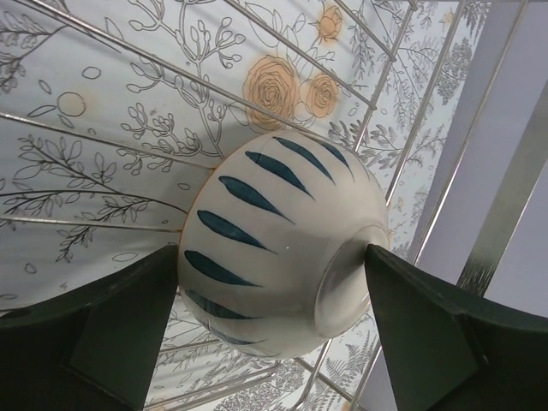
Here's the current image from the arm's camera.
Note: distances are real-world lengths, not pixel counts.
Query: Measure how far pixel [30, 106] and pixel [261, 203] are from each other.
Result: 8.6 centimeters
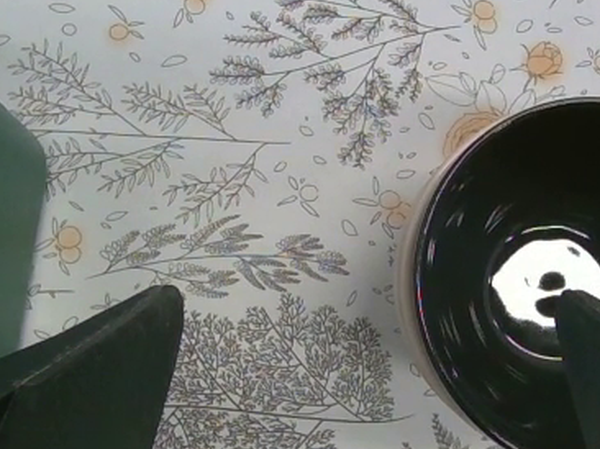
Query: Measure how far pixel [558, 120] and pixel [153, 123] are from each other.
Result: 18.3 centimeters
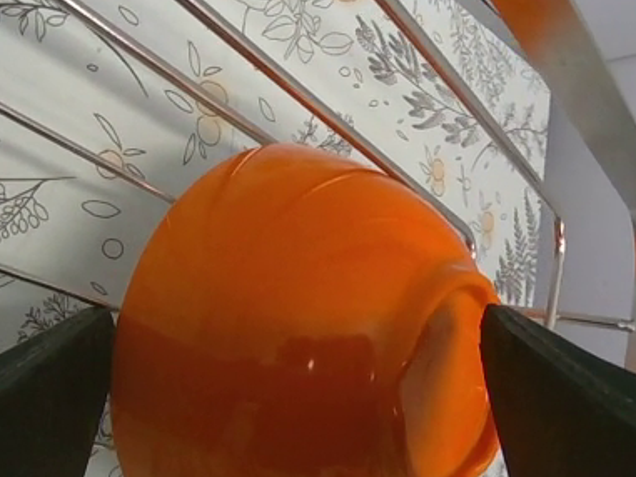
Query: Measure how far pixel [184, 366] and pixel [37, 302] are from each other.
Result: 5.5 centimeters
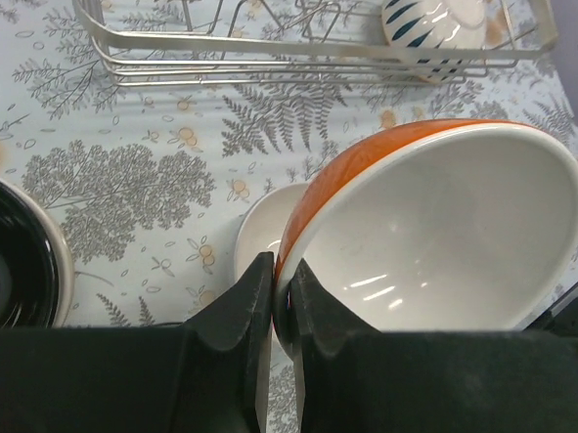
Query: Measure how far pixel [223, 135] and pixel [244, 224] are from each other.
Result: 10.7 centimeters
